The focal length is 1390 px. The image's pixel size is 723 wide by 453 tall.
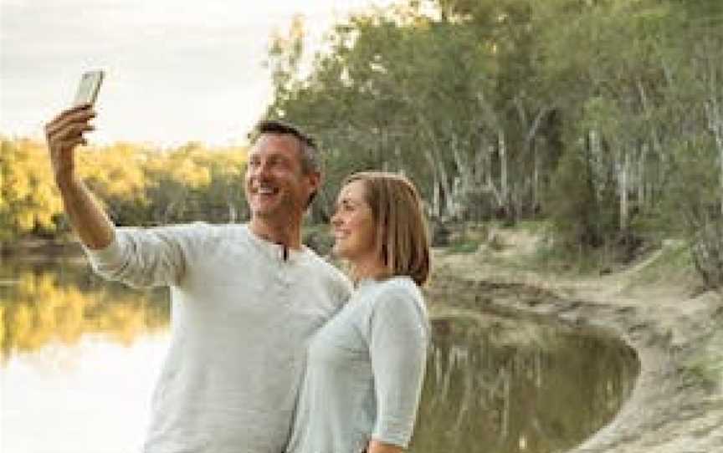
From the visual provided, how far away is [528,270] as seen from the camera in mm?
35469

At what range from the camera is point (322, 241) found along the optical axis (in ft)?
168

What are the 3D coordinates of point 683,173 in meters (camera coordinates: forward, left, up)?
(25.11, -5.79, 0.96)

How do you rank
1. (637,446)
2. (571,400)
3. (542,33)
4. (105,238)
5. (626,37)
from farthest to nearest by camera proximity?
(542,33)
(626,37)
(571,400)
(637,446)
(105,238)

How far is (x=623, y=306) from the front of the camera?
88.8 ft

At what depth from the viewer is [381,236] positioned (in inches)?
131

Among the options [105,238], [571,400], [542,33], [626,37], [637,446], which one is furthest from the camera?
[542,33]

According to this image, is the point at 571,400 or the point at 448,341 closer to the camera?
the point at 571,400

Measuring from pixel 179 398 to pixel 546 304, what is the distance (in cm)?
2738

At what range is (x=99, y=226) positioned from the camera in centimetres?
310

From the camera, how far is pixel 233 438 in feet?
10.7

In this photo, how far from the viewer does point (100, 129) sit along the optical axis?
3.59 meters

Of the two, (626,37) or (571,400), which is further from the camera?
(626,37)

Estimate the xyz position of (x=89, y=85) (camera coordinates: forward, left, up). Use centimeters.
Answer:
(296, 58, 30)

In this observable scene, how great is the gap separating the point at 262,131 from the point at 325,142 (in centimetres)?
5247

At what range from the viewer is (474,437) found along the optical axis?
14.9m

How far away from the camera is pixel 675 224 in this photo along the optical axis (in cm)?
2603

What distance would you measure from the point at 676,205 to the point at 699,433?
43.9ft

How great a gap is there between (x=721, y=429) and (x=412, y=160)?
4260cm

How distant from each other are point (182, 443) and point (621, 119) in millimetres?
30685

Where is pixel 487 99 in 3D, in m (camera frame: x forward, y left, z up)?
(45.53, -4.11, 4.14)

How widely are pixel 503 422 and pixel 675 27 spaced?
12.0 metres

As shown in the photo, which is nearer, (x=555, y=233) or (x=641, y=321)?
(x=641, y=321)
